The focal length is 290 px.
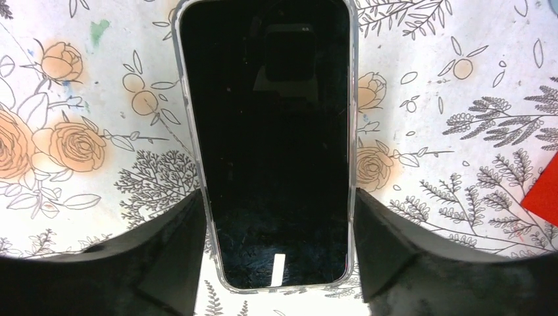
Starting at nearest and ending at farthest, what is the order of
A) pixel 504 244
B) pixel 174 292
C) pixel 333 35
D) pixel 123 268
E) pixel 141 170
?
pixel 123 268 < pixel 174 292 < pixel 333 35 < pixel 141 170 < pixel 504 244

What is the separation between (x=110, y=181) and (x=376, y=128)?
0.454 ft

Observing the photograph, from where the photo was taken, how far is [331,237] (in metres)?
0.151

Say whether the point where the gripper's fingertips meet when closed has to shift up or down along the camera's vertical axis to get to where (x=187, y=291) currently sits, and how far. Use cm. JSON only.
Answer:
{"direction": "down", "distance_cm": 3.3}

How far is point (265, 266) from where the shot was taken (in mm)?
157

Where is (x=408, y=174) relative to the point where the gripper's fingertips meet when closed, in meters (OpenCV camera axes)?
(0.068, -0.011, 0.001)

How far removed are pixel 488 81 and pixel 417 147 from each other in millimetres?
44

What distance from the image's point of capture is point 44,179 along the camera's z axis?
0.478 ft

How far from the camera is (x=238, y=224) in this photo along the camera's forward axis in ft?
0.484

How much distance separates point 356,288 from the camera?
17.4cm

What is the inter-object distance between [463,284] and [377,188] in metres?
0.099

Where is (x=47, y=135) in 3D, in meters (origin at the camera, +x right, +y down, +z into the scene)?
(-0.115, -0.012, 0.138)

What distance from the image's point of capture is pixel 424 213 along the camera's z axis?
158 mm

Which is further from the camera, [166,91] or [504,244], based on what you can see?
[504,244]

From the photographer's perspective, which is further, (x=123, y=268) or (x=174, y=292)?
(x=174, y=292)

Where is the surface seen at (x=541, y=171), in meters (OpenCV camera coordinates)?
(0.140, 0.005, 0.151)

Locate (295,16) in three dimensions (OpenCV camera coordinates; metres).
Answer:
(0.006, -0.060, 0.118)

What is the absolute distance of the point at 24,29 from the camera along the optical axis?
0.123 metres

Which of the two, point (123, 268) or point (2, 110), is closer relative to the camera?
point (123, 268)

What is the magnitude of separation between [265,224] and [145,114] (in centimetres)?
8.0

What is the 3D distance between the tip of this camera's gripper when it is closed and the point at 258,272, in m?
0.046

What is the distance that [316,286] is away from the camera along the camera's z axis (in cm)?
16.2

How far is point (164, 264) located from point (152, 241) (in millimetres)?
11

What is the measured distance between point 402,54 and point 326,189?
0.238 feet

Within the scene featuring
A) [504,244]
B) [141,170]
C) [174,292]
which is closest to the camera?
[174,292]

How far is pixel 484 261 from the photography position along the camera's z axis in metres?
0.052

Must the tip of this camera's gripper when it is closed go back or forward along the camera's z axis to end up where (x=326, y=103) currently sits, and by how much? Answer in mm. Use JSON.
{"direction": "back", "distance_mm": 21}
